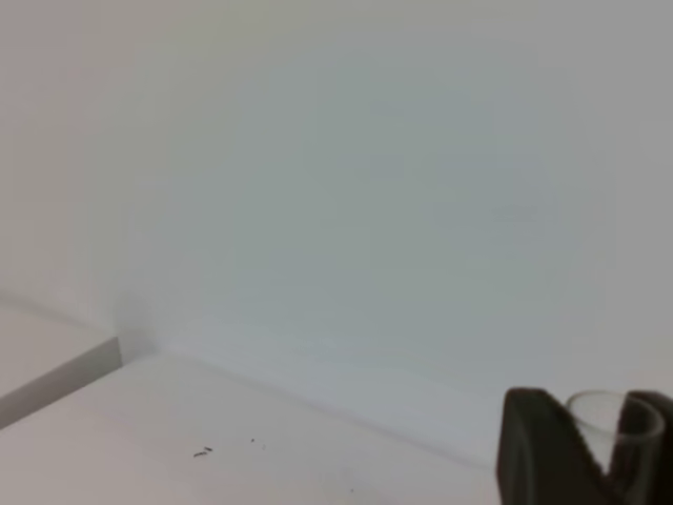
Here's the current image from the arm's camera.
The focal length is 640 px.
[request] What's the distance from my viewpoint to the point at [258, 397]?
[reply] 0.480 meters.
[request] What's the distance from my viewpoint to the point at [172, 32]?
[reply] 0.426 meters.
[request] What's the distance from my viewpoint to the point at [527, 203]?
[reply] 0.338 meters.
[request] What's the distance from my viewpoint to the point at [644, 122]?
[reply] 0.299 meters.
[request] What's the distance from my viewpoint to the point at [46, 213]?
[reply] 0.579 meters.
